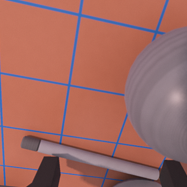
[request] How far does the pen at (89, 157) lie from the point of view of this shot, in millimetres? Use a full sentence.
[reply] Relative to the camera, the pen at (89, 157) sits at a depth of 136 millimetres.
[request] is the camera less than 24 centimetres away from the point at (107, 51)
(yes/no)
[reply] Yes
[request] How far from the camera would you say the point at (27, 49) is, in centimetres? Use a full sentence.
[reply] Measured from the camera, the point at (27, 49) is 10.6 centimetres away.
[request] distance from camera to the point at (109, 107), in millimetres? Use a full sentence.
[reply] From the viewpoint of this photo, the point at (109, 107) is 124 millimetres away.
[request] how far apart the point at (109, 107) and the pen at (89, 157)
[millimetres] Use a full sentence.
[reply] The point at (109, 107) and the pen at (89, 157) sit about 39 millimetres from each other.
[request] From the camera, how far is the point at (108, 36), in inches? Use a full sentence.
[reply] The camera is separated from the point at (108, 36) by 4.0 inches.
